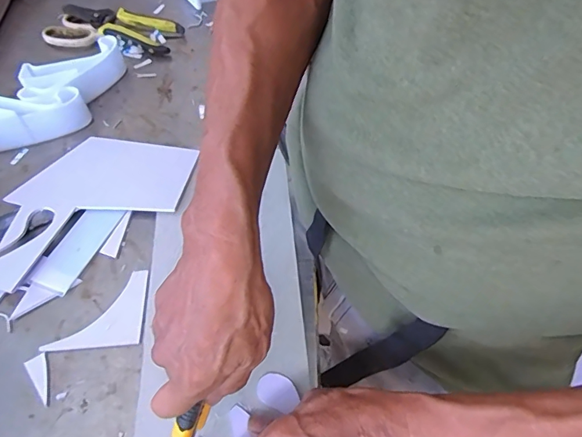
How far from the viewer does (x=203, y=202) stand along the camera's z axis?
0.930 ft

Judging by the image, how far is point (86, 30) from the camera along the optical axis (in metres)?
0.65

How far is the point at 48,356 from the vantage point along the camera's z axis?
1.276ft

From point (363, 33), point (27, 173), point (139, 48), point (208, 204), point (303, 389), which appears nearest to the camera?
point (363, 33)

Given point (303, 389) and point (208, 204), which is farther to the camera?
point (303, 389)

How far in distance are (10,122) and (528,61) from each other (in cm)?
52.2

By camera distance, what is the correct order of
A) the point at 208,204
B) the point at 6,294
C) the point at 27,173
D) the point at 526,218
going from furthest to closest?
the point at 27,173
the point at 6,294
the point at 208,204
the point at 526,218

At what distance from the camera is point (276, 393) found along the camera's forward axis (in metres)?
0.37

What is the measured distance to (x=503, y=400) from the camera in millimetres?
258

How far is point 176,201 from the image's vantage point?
0.48 metres

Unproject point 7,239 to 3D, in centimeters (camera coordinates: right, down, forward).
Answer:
(-27.3, 2.0, 44.0)

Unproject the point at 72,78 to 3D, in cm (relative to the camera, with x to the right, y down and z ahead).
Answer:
(-25.8, -16.6, 54.3)

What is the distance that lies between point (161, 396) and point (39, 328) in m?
0.17

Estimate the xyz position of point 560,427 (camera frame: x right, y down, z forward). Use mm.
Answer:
(138, 107, 235)

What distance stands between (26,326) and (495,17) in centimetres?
42.6

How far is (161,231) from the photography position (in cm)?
45.9

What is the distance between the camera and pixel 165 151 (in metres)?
0.52

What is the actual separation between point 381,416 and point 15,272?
34.5 cm

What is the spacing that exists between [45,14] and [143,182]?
0.42 metres

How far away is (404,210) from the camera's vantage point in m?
0.26

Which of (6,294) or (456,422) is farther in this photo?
(6,294)

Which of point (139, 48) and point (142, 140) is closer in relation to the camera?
point (142, 140)

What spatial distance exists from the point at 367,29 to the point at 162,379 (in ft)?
0.99
